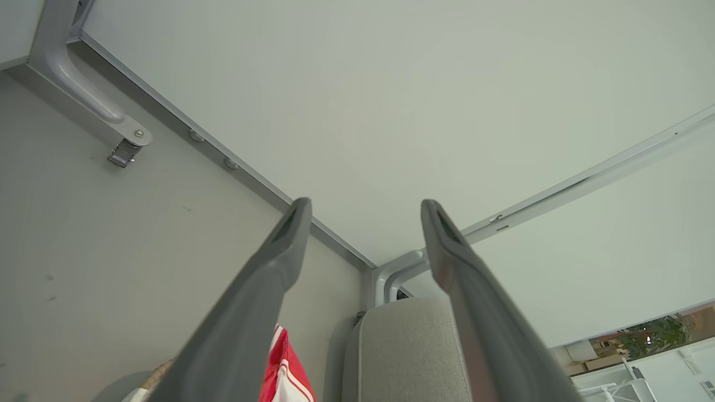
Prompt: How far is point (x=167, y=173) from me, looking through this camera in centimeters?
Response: 55.5 centimetres

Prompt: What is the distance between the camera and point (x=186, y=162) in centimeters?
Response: 60.4 centimetres

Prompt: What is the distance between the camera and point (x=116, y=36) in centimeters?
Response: 46.8 centimetres

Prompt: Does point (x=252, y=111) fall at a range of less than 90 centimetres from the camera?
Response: yes

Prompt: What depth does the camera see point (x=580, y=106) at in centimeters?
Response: 53.2 centimetres

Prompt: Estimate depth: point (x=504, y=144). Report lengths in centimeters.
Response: 59.7 centimetres

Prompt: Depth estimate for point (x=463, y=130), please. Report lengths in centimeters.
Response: 57.9 centimetres

